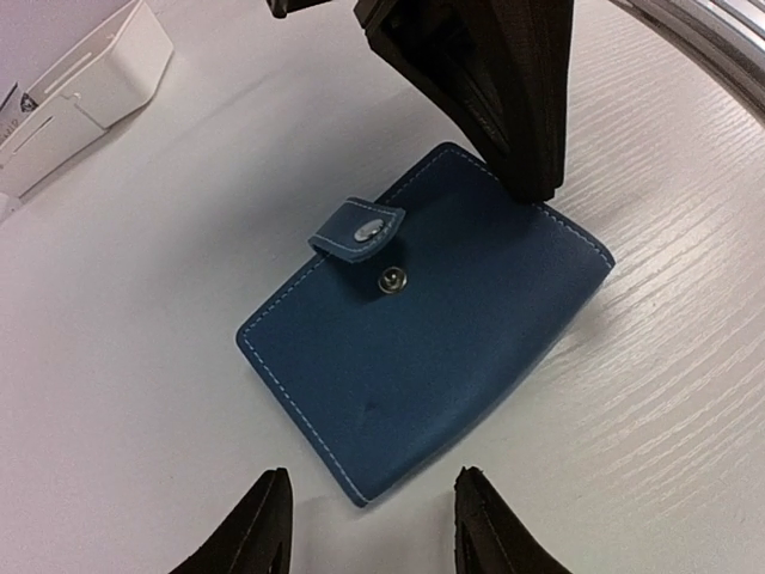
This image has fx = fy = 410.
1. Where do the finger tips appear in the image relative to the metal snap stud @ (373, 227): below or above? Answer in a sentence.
In the image, the finger tips are below the metal snap stud @ (373, 227).
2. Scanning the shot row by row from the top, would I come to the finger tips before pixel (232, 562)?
Yes.
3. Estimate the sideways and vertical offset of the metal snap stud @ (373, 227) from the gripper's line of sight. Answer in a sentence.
Centering the claw on the metal snap stud @ (373, 227) means moving it 0.1 centimetres right and 4.9 centimetres up.
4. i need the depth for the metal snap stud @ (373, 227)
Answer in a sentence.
The depth of the metal snap stud @ (373, 227) is 12.5 centimetres.
